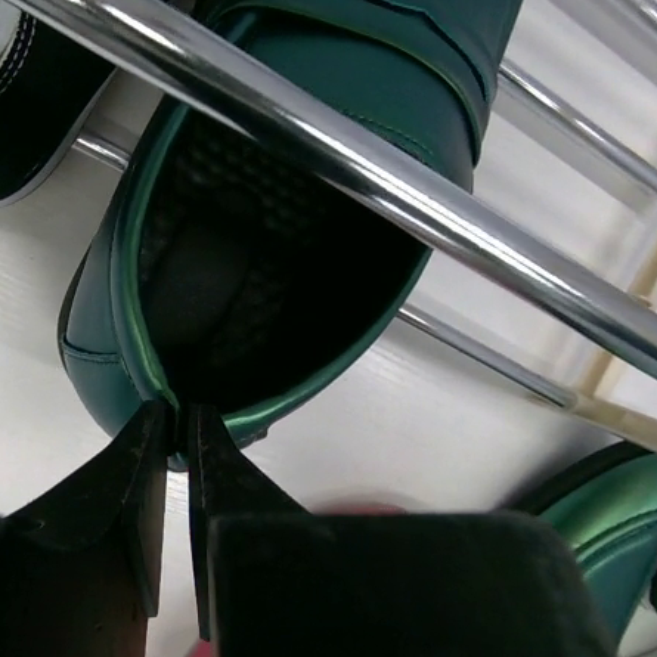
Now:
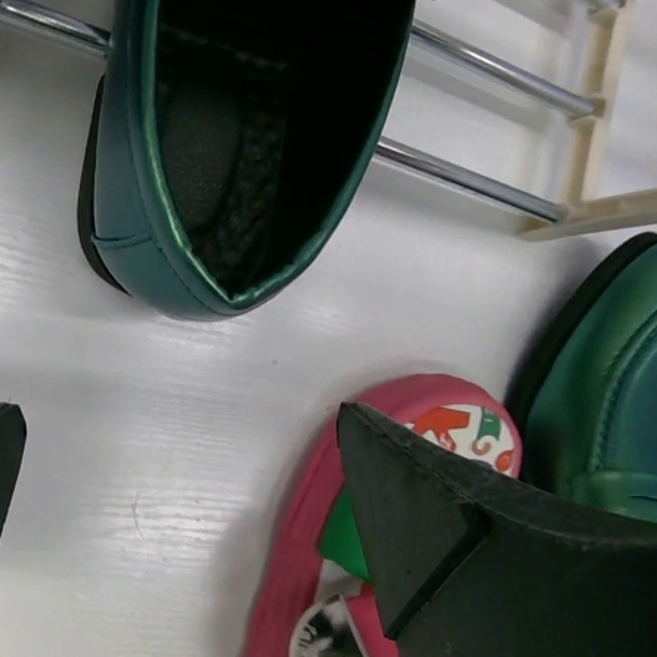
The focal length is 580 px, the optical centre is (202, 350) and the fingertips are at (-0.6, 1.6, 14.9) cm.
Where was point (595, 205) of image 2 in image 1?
[604, 406]
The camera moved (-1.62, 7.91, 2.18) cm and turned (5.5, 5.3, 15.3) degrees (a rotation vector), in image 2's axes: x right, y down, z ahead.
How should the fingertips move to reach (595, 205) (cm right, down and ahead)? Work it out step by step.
In image 1: (604, 406)
Lens distortion: small
With the camera's turn undone = (604, 406) rotated by (-5.5, -5.3, -15.3) degrees = (539, 361)
Disparity in y = 361 − 205 = 156 px
Pixels from centre = 361 − 350 = 11 px
Depth = (focal length × move down − pixels from centre × move ahead) / disparity = (580 × 7.91 − 11 × 2.18) / 156 = (4587.8 − 23.98) / 156 = 4563.82 / 156 = 29.3 cm
Right of the camera ≈ 20.2 cm
Down from the camera ≈ -7.4 cm
Offset = (right, down, depth) − fingertips = (20.2, -7.4, 29.3) − (-0.6, 1.6, 14.9) = (20.8, -9.0, 14.4) cm
Would the fingertips close on that exact spot? no
